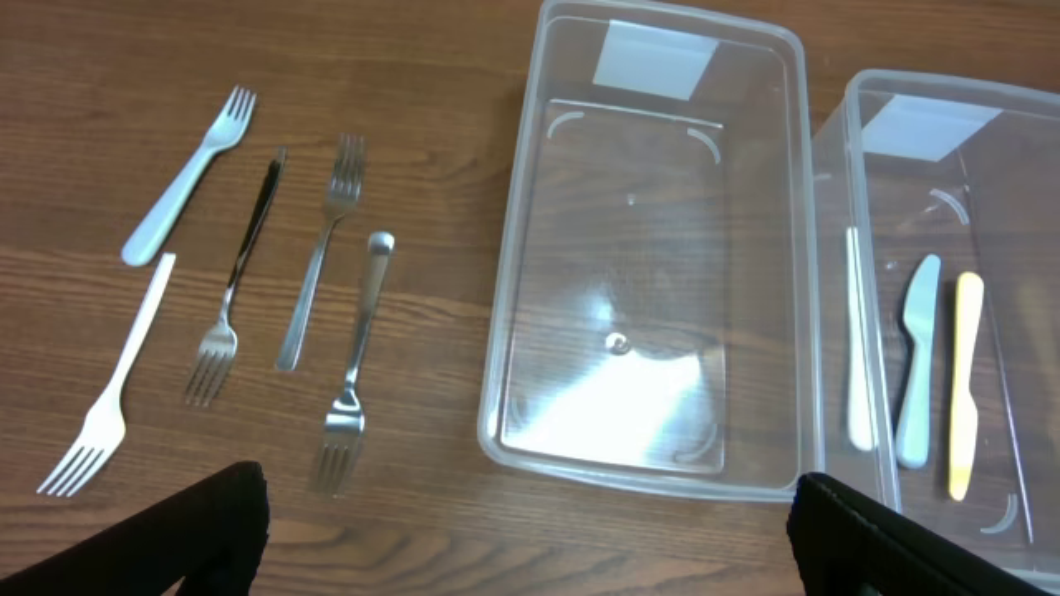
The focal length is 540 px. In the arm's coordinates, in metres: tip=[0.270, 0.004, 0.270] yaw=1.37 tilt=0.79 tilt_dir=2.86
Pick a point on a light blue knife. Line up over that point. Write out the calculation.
Light blue knife: pixel (918, 315)
Going straight down, the gripper lands at: (492, 485)
Offset right in the image ≈ 0.321 m
Offset up in the image ≈ 0.127 m
Image right, in the arm's axes = (cos(yaw), sin(yaw)) = (cos(1.37), sin(1.37)) = (0.199, 0.980)
Image up, in the arm's axes = (-sin(yaw), cos(yaw)) = (-0.980, 0.199)
Move = offset right × image right + offset up × image up = 0.321 × (0.199, 0.980) + 0.127 × (-0.980, 0.199) = (-0.061, 0.340) m
New position = tip + move = (0.270, 0.004) + (-0.061, 0.340) = (0.209, 0.344) m
Length of the move = √((-0.061)² + 0.340²) = 0.345 m
Lined up to begin with (within 0.02 m)? 0.345 ≥ 0.02, so no
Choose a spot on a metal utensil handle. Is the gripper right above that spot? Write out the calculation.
Metal utensil handle: pixel (381, 242)
Going straight down, the gripper lands at: (492, 485)
Offset right in the image ≈ -0.089 m
Offset up in the image ≈ 0.172 m
Image right, in the arm's axes = (cos(yaw), sin(yaw)) = (cos(1.37), sin(1.37)) = (0.199, 0.980)
Image up, in the arm's axes = (-sin(yaw), cos(yaw)) = (-0.980, 0.199)
Move = offset right × image right + offset up × image up = -0.089 × (0.199, 0.980) + 0.172 × (-0.980, 0.199) = (-0.186, -0.053) m
New position = tip + move = (0.270, 0.004) + (-0.186, -0.053) = (0.084, -0.049) m
Length of the move = √((-0.186)² + (-0.053)²) = 0.193 m
Lined up (within 0.02 m)? 0.193 ≥ 0.02, so no
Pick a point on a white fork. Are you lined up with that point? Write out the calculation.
White fork: pixel (226, 131)
Going straight down, the gripper lands at: (492, 485)
Offset right in the image ≈ -0.219 m
Offset up in the image ≈ 0.260 m
Image right, in the arm's axes = (cos(yaw), sin(yaw)) = (cos(1.37), sin(1.37)) = (0.199, 0.980)
Image up, in the arm's axes = (-sin(yaw), cos(yaw)) = (-0.980, 0.199)
Move = offset right × image right + offset up × image up = -0.219 × (0.199, 0.980) + 0.260 × (-0.980, 0.199) = (-0.298, -0.163) m
New position = tip + move = (0.270, 0.004) + (-0.298, -0.163) = (-0.028, -0.159) m
Length of the move = √((-0.298)² + (-0.163)²) = 0.340 m
Lined up (within 0.02 m)? 0.340 ≥ 0.02, so no
